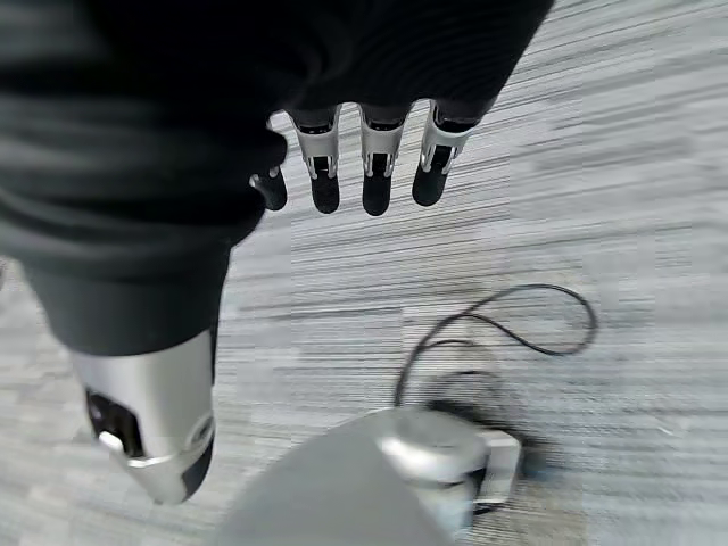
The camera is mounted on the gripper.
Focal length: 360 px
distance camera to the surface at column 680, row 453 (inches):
17.8
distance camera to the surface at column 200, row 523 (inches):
27.7
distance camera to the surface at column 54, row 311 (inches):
2.4
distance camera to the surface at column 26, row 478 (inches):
37.0
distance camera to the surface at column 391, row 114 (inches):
4.9
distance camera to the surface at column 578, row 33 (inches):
25.9
